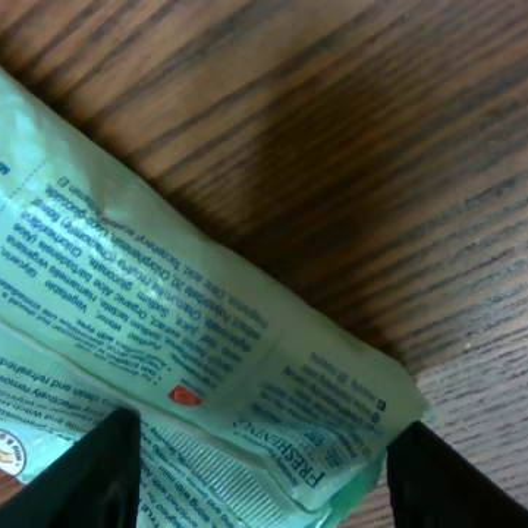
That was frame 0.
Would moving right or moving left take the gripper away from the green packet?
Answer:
right
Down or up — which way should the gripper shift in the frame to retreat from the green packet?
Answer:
down
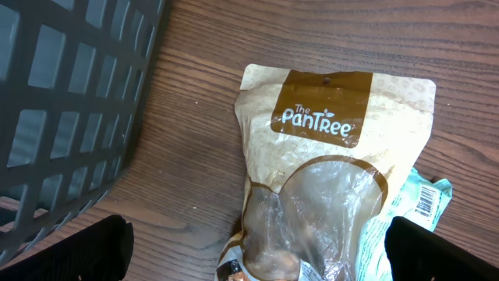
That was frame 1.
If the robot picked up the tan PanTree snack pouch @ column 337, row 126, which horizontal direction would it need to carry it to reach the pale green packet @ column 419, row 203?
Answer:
right
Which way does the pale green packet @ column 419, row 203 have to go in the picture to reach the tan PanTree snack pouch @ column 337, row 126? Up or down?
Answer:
up
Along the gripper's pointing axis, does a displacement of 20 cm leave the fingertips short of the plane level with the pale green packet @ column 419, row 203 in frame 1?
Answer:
nope
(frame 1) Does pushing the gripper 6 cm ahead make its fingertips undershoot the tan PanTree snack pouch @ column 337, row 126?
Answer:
yep
